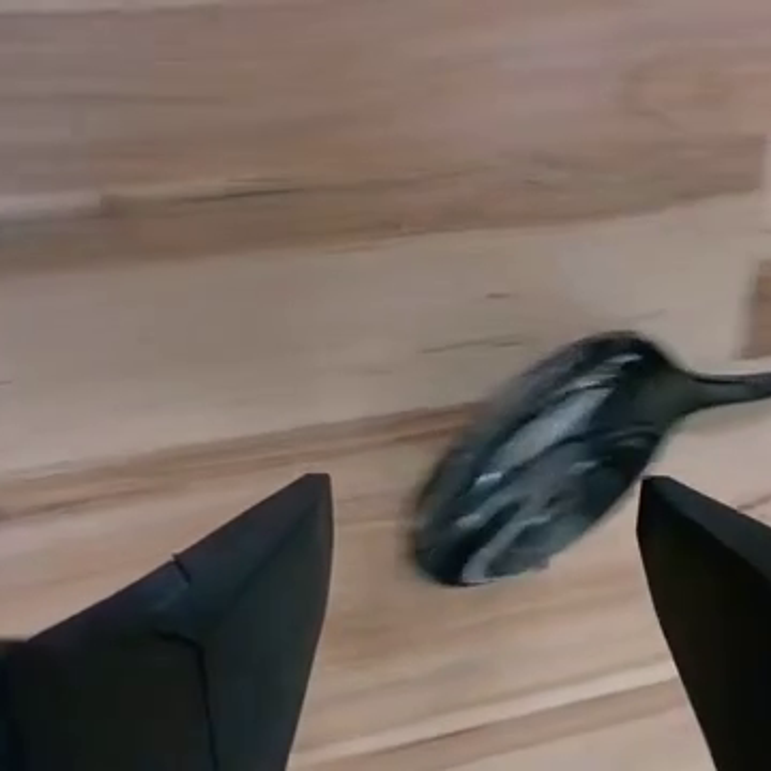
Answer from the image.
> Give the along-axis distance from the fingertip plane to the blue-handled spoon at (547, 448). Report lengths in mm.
10 millimetres
